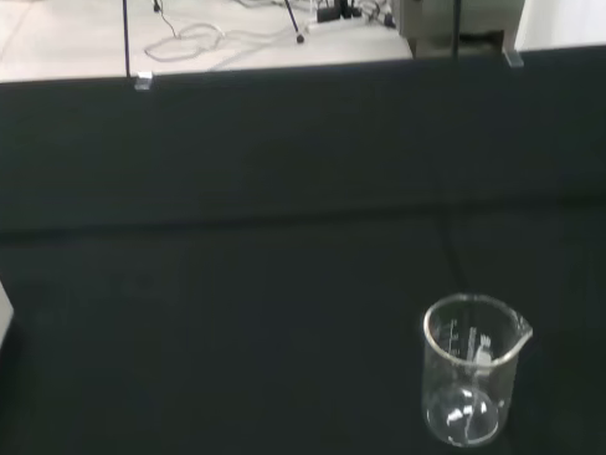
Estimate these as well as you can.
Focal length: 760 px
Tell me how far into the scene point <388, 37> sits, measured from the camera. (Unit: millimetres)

roughly 2753mm

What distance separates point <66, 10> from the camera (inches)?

roughly 120.1in

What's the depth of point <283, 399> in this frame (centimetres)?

roughly 59.8cm

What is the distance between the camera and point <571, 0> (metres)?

roughly 1.536m

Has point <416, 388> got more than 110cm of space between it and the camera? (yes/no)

no

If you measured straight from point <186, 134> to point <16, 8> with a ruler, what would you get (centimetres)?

roughly 252.0cm

